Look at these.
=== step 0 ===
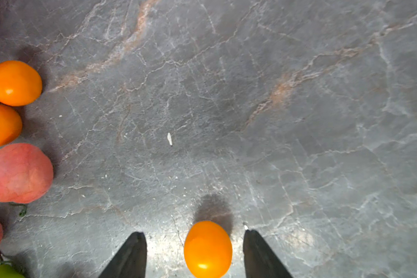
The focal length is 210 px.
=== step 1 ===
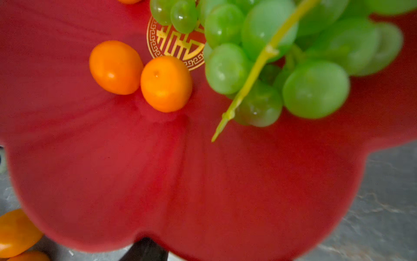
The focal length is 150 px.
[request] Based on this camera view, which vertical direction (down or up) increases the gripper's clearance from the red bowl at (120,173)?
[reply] down
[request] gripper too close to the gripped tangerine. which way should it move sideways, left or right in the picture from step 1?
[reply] right
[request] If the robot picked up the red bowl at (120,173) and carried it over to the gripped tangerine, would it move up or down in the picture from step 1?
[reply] up
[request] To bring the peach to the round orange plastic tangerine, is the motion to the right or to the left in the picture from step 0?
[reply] right
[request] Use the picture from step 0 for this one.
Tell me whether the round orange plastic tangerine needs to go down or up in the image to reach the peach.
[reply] up
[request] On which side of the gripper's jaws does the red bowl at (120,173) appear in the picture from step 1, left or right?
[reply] left
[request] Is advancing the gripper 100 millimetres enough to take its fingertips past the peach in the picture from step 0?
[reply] Yes.
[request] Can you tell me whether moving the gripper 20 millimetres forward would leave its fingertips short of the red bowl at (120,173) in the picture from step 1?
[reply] No.
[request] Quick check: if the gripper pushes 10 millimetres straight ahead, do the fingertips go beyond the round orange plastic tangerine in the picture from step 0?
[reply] No.
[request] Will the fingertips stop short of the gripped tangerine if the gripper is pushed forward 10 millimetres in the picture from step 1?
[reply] Yes.
